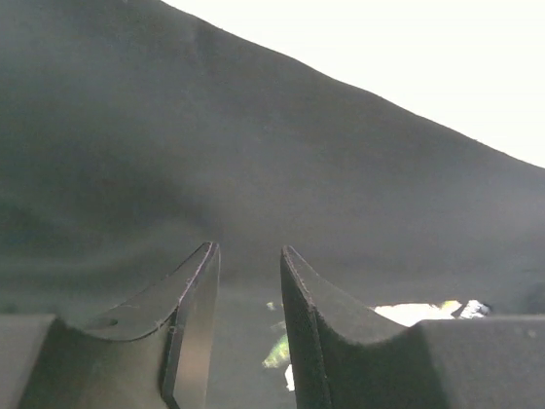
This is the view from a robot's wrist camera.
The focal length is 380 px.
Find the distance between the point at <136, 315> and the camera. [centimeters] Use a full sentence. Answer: The distance between the lens and the point at <136, 315> is 7.8 cm.
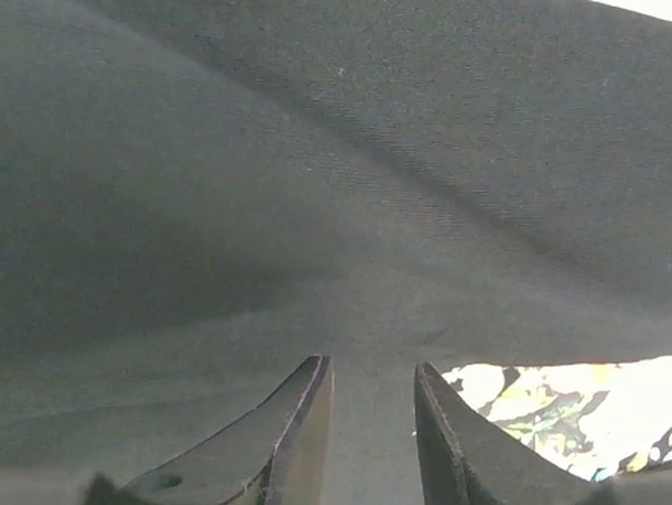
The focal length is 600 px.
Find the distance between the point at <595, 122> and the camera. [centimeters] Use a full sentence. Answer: The distance between the lens and the point at <595, 122> is 17.4 cm.
